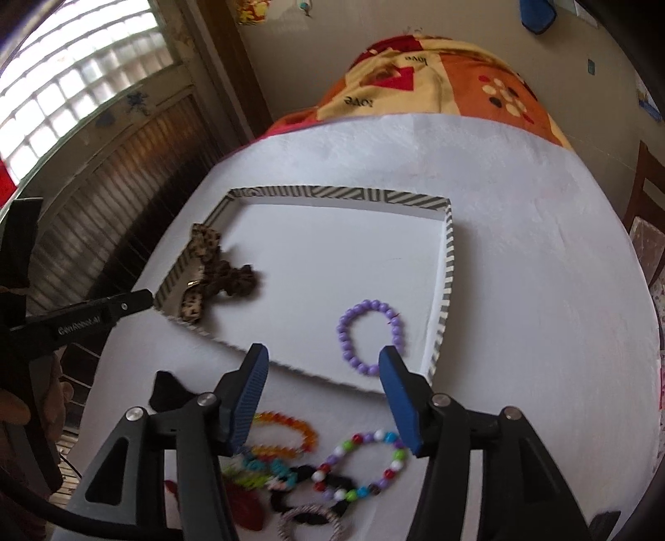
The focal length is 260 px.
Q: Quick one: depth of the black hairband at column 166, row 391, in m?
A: 0.207 m
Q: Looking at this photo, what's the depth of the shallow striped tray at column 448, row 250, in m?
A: 0.234 m
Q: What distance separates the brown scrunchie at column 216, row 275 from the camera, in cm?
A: 28.2 cm
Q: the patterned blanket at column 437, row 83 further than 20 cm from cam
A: yes
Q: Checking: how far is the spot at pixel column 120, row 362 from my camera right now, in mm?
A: 280 mm
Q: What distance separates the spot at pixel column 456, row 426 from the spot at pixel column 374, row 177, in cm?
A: 34.0 cm
